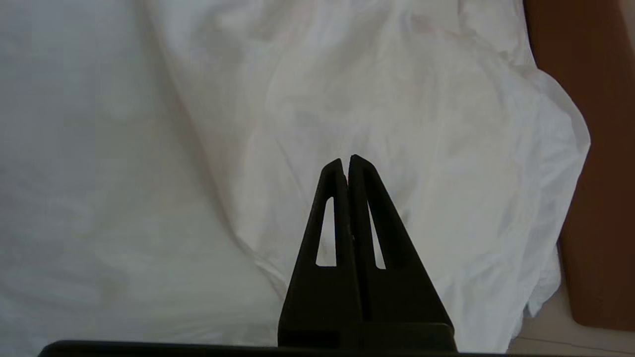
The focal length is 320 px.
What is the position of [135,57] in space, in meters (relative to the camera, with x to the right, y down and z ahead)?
(-0.085, -0.058, 0.147)

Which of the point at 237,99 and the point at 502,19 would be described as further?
the point at 502,19

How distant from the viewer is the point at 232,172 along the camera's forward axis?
17.7 cm

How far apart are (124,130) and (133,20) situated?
1.96 inches

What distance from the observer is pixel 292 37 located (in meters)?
0.20

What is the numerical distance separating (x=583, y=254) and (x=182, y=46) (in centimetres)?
124.8

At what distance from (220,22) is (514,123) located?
0.34 m

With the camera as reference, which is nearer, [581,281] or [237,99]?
[237,99]

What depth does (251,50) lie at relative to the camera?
18.1cm

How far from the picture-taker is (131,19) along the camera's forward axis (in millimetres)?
144

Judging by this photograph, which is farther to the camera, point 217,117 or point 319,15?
point 319,15

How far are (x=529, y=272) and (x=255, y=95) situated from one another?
41.5cm

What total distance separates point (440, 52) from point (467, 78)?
47mm

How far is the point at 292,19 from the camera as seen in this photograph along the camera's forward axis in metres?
0.20

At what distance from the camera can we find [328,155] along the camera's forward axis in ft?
0.71

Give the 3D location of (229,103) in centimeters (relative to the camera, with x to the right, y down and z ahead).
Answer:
(-4.8, -4.3, 17.3)

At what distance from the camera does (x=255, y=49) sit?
0.18 metres

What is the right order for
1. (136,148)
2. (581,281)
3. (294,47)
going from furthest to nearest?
(581,281), (294,47), (136,148)

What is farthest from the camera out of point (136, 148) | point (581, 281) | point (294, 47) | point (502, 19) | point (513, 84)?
point (581, 281)

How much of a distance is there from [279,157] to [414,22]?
0.19 m

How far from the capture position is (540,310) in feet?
3.46

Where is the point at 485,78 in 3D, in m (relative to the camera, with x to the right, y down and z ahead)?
(0.174, -0.110, 0.338)

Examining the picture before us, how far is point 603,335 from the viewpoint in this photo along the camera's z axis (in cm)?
95.1
